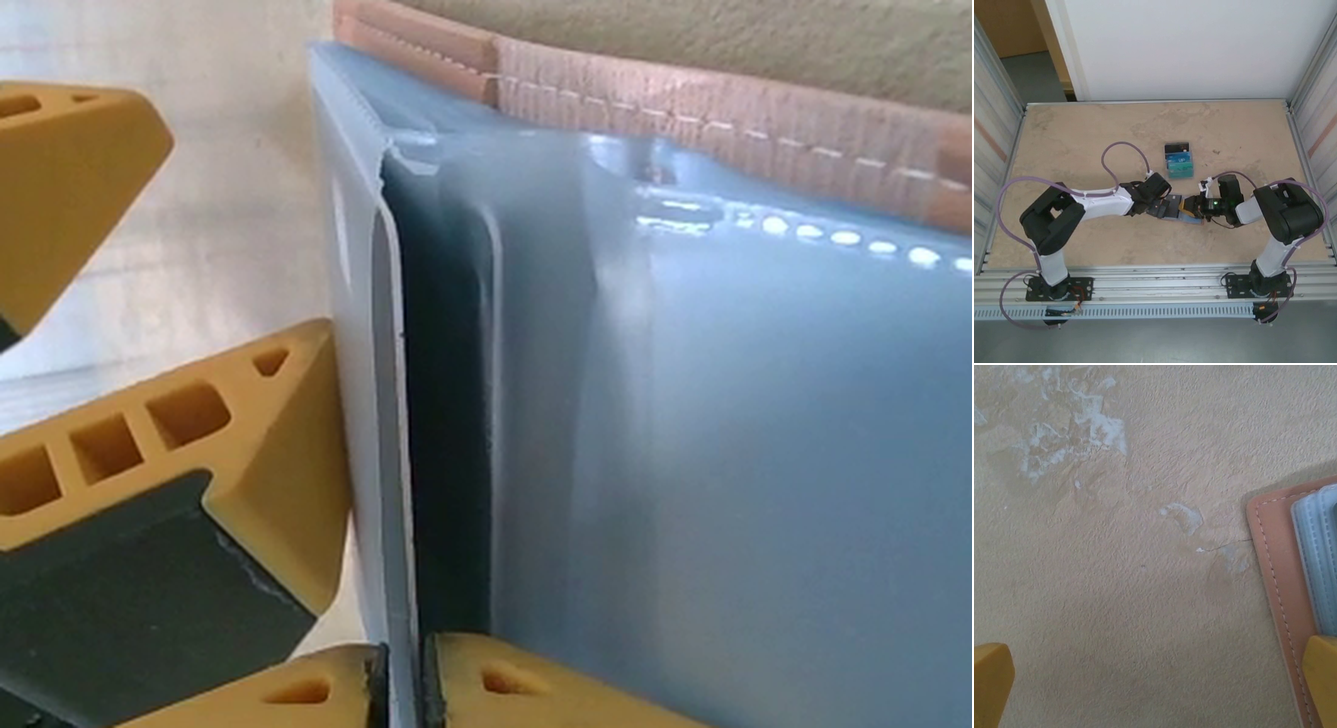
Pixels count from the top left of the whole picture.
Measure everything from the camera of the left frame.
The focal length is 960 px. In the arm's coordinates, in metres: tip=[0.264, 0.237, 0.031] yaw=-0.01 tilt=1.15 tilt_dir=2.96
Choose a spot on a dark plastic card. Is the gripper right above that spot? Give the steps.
Dark plastic card: pixel (448, 416)
Spot straight below the gripper: (565, 635)
Offset right in the image ≈ -0.019 m
Offset up in the image ≈ 0.019 m
Image right, in the arm's axes = (cos(yaw), sin(yaw)) = (cos(-0.01), sin(-0.01)) = (1.000, -0.010)
Image up, in the arm's axes = (-sin(yaw), cos(yaw)) = (0.010, 1.000)
Move = offset right × image right + offset up × image up = -0.019 × (1.000, -0.010) + 0.019 × (0.010, 1.000) = (-0.019, 0.019) m
Target = tip + move = (0.264, 0.237) + (-0.019, 0.019) = (0.245, 0.256) m
Length of the move = √((-0.019)² + 0.019²) = 0.027 m
Lined up (within 0.02 m)? 0.027 ≥ 0.02, so no
